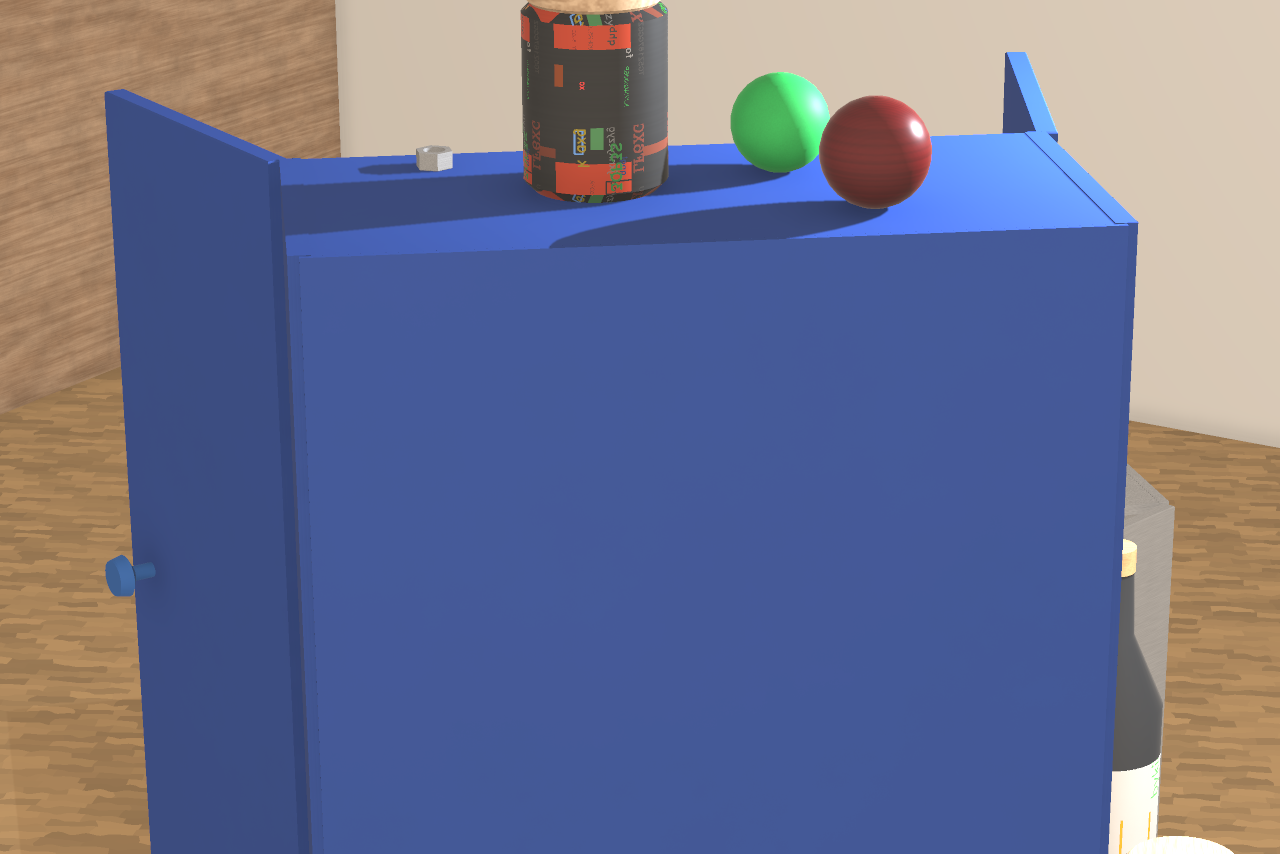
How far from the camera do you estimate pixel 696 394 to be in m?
1.720

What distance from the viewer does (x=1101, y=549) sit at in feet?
5.839

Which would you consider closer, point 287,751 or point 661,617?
point 661,617

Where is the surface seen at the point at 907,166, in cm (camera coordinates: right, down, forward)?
(14.4, -14.0, 172.3)

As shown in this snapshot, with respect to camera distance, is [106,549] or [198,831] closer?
[198,831]

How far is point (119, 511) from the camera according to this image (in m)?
5.351

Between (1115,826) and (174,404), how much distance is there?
2.329ft

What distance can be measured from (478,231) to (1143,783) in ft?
2.439

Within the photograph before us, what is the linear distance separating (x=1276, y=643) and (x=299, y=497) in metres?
3.296

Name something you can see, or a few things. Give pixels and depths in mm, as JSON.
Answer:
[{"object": "nut", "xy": [434, 158], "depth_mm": 1832}]

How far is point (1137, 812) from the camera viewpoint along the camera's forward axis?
87.08 inches

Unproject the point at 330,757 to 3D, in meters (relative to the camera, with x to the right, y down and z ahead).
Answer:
(-0.170, 0.182, 1.762)

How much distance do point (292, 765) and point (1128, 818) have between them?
599 millimetres

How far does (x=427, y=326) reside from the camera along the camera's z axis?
1.689 meters

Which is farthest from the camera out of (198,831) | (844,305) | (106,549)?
(106,549)

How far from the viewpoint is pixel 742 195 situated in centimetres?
178.2

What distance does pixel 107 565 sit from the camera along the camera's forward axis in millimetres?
2099

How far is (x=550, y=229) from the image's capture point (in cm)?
171.8
